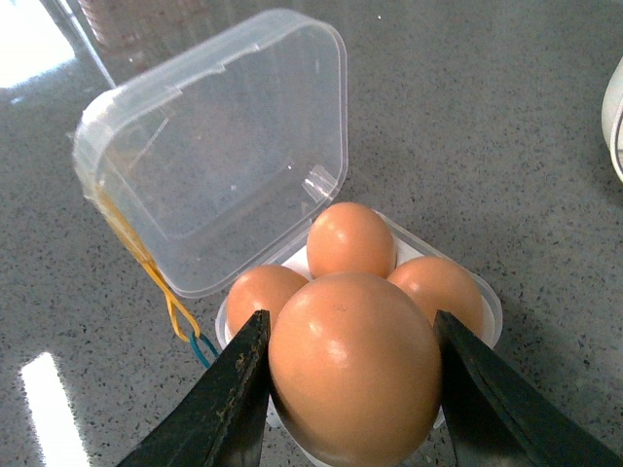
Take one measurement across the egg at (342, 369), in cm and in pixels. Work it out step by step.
Actual span ≈ 3.7 cm
Endpoints: (271, 369), (440, 369)
Span in pixels = 440 - 271 = 169 px
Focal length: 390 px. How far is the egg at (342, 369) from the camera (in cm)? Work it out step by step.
Depth = focal length * actual span / span in pixels = 390 * 3.7 / 169 = 8.5 cm
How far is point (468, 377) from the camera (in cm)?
7.5
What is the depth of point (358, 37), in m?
0.411
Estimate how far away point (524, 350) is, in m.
0.180
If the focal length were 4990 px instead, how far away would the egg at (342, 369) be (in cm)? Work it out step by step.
Depth = focal length * actual span / span in pixels = 4990 * 3.7 / 169 = 109.2 cm
